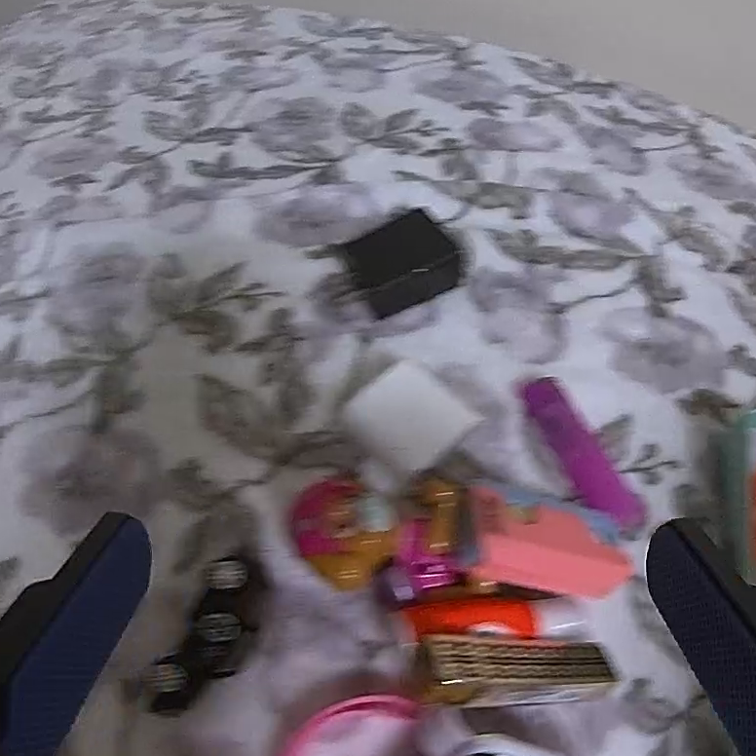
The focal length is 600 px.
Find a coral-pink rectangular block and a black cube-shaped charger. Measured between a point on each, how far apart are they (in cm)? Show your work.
Coral-pink rectangular block: at (554, 558), depth ~ 19.8 cm
Black cube-shaped charger: at (403, 265), depth ~ 29.0 cm
Gap in the image plane ~ 12.5 cm
Depth gap = 29.0 - 19.8 = 9.2 cm
Total distance = sqrt(gap in the image plane**2 + depth gap**2) = sqrt(12.5**2 + 9.2**2) = 15.5 cm
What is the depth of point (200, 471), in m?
0.248
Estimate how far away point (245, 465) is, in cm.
25.2
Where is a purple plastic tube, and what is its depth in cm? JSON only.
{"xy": [579, 456], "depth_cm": 25.0}
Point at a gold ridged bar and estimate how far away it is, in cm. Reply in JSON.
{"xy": [515, 670], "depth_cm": 17.2}
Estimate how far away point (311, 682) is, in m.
0.198
